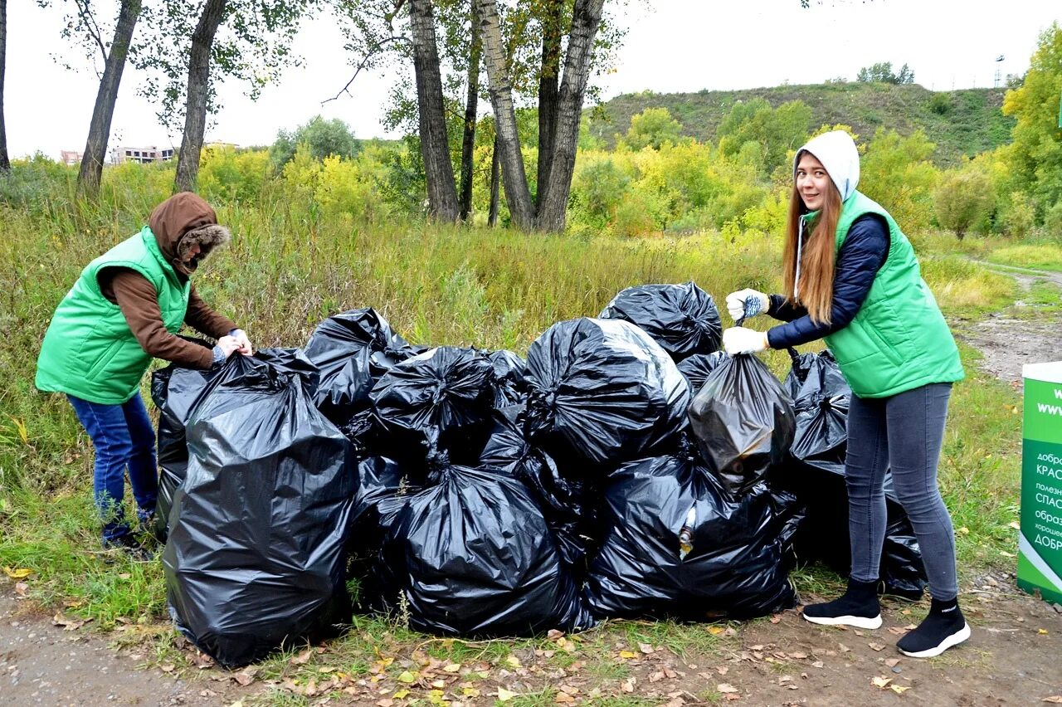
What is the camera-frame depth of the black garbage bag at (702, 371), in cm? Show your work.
Edges: (686, 378), (726, 354)
Real size parallel to the image plane ~ 20.5 cm
Size in pixels = sqrt((726 - 686)**2 + (378 - 354)**2) = 47 px
Focal length ~ 750 px
Distance from the camera = focal length * real size / size in pixels = 750 * 20.5 / 47 = 327.1 cm
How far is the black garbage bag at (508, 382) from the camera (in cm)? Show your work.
Edges: (503, 349), (513, 405)
Real size parallel to the image plane ~ 23.9 cm
Size in pixels = sqrt((513 - 503)**2 + (405 - 349)**2) = 57 px
Distance from the camera = focal length * real size / size in pixels = 750 * 23.9 / 57 = 314.5 cm
